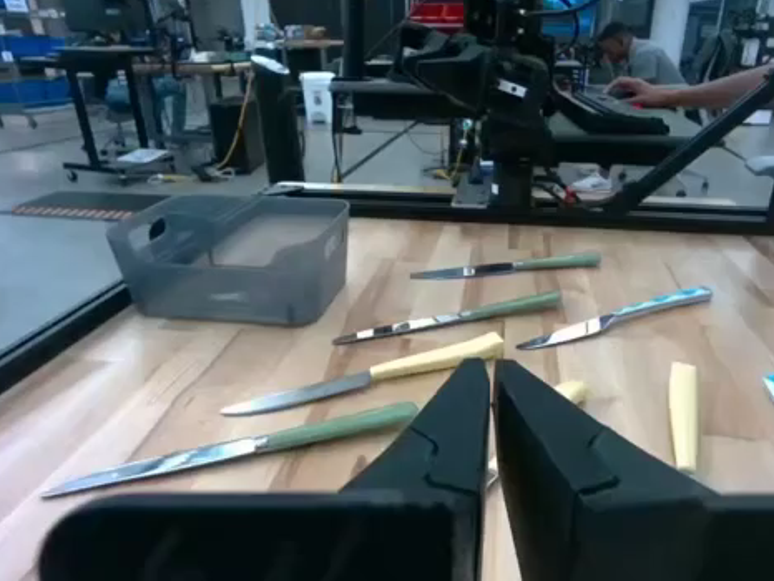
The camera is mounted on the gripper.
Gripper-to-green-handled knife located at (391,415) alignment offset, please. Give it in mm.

left 44mm and down 145mm

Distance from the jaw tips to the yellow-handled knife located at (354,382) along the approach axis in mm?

254mm

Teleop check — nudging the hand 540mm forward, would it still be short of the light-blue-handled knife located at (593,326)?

no

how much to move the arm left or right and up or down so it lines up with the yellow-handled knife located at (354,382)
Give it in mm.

left 75mm and down 147mm

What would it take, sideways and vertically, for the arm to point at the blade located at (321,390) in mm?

left 98mm and down 149mm

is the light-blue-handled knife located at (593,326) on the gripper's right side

yes

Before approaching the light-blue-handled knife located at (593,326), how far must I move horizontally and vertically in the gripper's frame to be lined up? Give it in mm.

right 123mm and down 139mm

